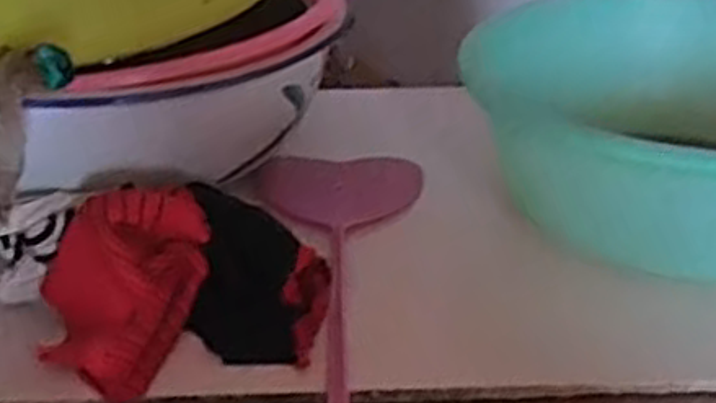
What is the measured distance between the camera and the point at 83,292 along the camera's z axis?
0.70 m

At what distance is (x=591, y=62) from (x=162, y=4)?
40.2cm

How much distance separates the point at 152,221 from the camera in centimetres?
69.6

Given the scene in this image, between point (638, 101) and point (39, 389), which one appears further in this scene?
point (638, 101)

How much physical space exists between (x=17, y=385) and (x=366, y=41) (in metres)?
1.30

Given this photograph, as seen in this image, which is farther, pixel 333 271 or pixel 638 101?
pixel 638 101

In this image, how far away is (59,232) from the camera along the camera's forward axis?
2.417 ft

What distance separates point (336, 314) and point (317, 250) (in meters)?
0.08

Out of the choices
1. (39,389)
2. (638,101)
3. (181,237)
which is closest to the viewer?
(39,389)

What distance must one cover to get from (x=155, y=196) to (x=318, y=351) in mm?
150

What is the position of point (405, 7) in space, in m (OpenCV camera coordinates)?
(0.082, -0.334, 1.843)

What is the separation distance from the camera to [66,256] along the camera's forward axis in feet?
2.34

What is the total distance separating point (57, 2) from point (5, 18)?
0.130 feet

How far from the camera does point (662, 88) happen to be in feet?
3.16

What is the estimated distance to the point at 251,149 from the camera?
83.9 centimetres

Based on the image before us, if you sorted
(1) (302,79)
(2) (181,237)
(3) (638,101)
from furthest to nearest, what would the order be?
(3) (638,101) → (1) (302,79) → (2) (181,237)

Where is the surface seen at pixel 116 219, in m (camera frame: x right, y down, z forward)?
(-0.156, 0.012, 0.684)

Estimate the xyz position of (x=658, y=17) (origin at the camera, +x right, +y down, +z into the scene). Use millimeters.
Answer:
(270, -165, 960)

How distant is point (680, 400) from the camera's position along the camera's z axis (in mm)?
674

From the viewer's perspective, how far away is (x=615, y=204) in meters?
0.69

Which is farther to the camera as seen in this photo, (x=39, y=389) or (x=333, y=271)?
(x=333, y=271)

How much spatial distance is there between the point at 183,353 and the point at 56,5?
0.850 ft

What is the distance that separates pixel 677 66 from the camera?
967mm
